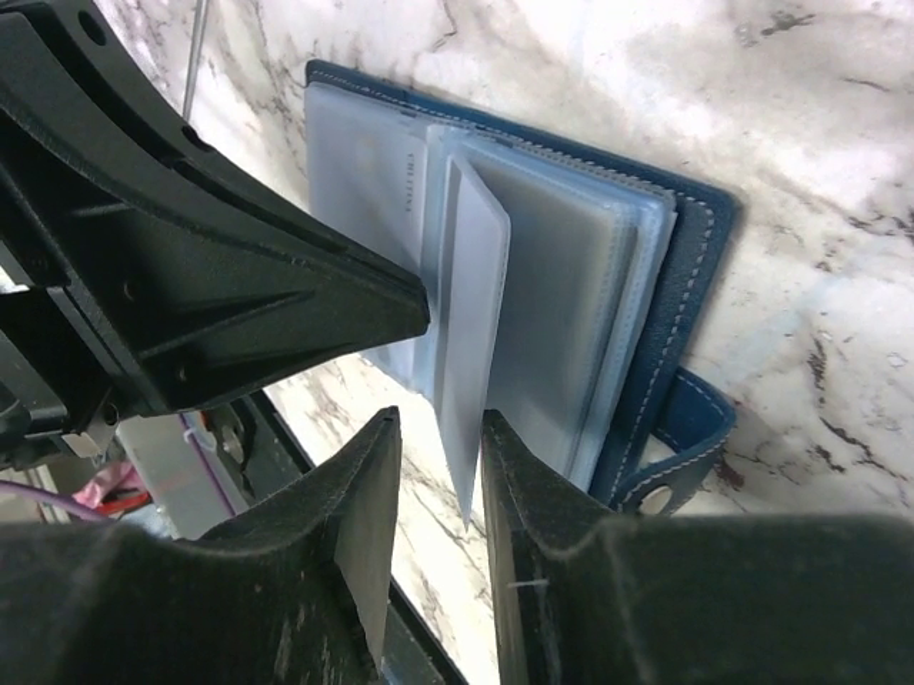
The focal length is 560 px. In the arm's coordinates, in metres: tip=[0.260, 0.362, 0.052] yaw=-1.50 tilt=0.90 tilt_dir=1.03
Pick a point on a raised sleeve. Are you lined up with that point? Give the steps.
Raised sleeve: at (474, 333)
Spot straight below the gripper: (504, 387)
Offset right in the image ~ 0.001 m
Offset up in the image ~ 0.022 m
Image right, in the arm's axes = (cos(yaw), sin(yaw)) = (cos(-1.50), sin(-1.50)) = (0.071, -0.997)
Image up, in the arm's axes = (-sin(yaw), cos(yaw)) = (0.997, 0.071)
Move = offset right * image right + offset up * image up = 0.001 * (0.071, -0.997) + 0.022 * (0.997, 0.071) = (0.022, 0.001) m
Goal = tip + move = (0.260, 0.362) + (0.022, 0.001) = (0.282, 0.363) m
Length of the move = sqrt(0.022**2 + 0.001**2) = 0.022 m
Lined up (within 0.02 m)? 0.022 >= 0.02, so no
